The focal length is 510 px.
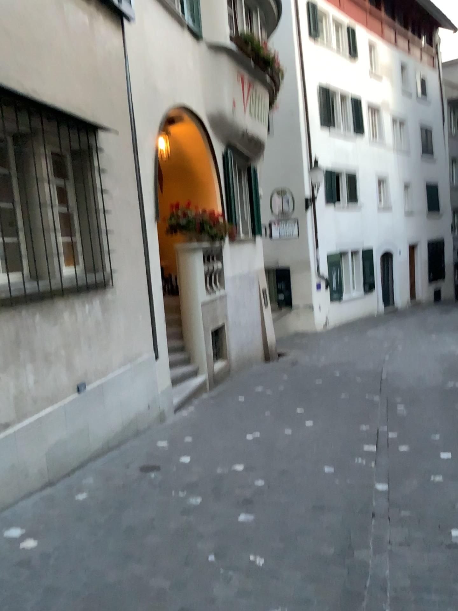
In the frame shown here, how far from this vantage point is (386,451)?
4543 millimetres

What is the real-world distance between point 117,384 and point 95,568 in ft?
7.93

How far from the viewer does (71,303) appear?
4.31m

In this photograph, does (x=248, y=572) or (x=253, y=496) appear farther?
(x=253, y=496)

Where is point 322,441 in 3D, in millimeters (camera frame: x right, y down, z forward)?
(903, 1370, 4883)

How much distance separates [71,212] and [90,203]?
37cm

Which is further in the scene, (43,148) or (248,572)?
(43,148)

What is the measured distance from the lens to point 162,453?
468 centimetres

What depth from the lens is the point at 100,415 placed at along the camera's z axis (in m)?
4.66

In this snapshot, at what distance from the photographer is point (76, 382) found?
170 inches

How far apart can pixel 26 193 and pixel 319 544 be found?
121 inches

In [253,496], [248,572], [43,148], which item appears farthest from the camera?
[43,148]

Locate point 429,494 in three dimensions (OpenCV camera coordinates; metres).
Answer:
(1.43, 1.39, 3.61)

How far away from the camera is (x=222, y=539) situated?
9.85 ft

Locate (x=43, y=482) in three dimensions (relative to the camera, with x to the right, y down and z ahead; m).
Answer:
(-1.39, 1.37, 3.81)

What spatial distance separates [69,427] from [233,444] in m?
1.58

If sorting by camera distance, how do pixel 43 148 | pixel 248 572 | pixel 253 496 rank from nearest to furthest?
pixel 248 572 → pixel 253 496 → pixel 43 148

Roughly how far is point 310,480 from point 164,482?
1.14 m

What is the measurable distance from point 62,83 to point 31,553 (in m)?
3.61

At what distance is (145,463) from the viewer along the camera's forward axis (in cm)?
443

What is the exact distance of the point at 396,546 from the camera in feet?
9.42

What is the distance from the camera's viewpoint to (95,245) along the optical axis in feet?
15.8
